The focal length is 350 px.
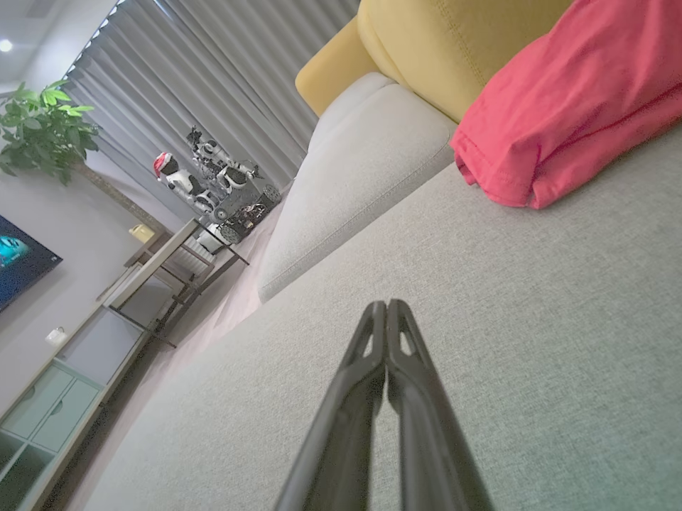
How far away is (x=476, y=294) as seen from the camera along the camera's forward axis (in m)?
0.228

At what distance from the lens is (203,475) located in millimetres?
318

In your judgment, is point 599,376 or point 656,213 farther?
point 656,213

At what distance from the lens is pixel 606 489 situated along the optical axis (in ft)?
0.389

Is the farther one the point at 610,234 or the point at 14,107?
the point at 14,107

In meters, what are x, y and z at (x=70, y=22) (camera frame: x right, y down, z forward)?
(-2.316, -2.003, 3.305)

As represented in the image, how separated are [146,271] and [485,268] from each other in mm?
2328

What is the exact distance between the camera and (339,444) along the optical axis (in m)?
0.061

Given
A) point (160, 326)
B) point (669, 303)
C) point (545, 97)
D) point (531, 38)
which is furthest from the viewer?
point (160, 326)

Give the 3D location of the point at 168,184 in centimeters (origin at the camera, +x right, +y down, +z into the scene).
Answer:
(-171.7, -70.6, 377.7)

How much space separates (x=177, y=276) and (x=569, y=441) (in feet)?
10.635

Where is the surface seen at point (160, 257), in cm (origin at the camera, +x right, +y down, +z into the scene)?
(-108.9, 2.0, 226.9)

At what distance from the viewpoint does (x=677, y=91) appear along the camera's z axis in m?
0.204

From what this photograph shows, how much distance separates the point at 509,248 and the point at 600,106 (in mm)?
105

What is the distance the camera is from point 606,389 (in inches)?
5.50

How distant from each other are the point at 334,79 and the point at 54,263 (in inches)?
96.13

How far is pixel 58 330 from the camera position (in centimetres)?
236.4

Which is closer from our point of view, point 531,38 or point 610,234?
point 610,234

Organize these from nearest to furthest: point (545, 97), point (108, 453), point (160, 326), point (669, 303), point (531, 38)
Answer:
point (669, 303) → point (545, 97) → point (531, 38) → point (108, 453) → point (160, 326)

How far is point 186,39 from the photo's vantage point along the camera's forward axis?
11.216 feet

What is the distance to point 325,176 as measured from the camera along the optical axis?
0.938m

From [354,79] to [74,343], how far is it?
2.588 metres

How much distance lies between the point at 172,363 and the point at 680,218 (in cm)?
238.7
